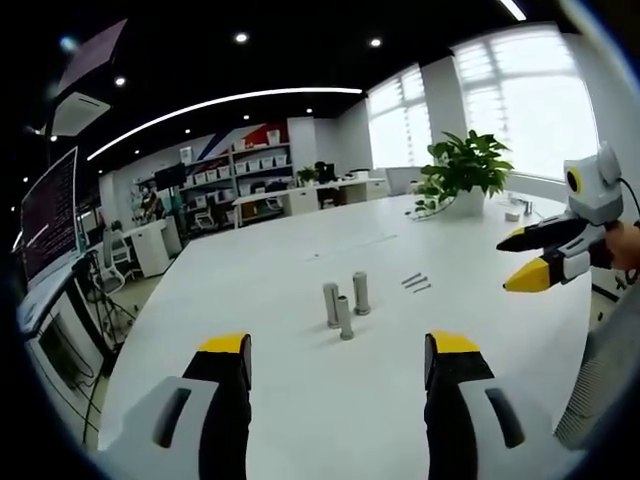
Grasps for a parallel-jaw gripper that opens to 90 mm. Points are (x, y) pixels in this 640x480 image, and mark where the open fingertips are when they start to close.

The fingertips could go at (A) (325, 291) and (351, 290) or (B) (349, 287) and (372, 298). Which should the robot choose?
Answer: B

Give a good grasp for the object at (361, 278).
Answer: [[347, 294], [374, 292]]

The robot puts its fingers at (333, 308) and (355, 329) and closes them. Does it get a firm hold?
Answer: No

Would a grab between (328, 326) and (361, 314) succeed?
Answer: Yes

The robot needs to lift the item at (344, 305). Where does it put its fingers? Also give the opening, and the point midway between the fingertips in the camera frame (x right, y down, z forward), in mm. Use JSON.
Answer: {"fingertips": [[324, 327], [363, 310]], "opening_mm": 57, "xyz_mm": [15, 95, 257]}

